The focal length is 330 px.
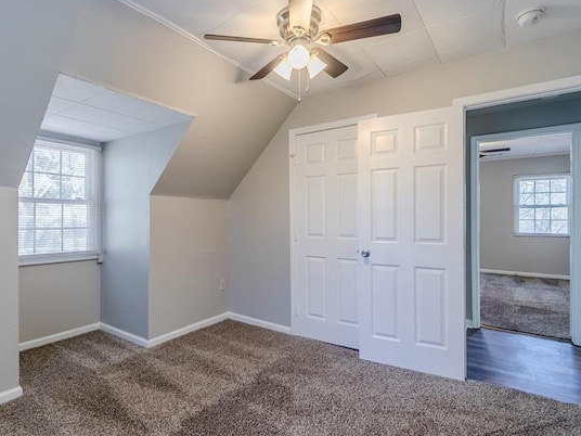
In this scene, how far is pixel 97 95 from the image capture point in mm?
2428

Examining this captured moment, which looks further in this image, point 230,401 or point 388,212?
point 388,212

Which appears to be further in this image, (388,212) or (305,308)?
(305,308)

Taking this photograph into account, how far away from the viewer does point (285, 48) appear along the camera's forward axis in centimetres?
237

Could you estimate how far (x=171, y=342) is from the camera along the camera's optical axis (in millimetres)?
3371

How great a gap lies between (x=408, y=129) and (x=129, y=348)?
3.29 meters

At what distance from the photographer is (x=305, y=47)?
1822mm

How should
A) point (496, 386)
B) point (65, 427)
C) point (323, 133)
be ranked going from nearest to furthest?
point (65, 427) < point (496, 386) < point (323, 133)

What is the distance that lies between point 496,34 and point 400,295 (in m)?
2.05

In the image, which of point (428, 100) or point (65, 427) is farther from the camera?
point (428, 100)

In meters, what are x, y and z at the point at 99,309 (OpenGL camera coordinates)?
(-2.23, -1.07, -3.78)

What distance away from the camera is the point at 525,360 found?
10.1 feet

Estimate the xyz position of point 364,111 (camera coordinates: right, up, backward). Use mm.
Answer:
(692, 1003, -3142)

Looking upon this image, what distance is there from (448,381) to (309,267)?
1553 millimetres

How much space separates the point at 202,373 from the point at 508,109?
4107 millimetres

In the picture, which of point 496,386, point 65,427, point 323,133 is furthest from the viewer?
point 323,133

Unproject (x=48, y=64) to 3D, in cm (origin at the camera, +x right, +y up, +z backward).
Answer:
(-142, 90, -188)

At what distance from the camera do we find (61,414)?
6.96 ft

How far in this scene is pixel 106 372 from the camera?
2710 millimetres

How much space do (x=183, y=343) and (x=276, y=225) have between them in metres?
1.56

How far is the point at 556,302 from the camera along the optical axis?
5067 millimetres

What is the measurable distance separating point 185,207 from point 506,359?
346cm

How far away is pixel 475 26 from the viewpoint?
224 centimetres
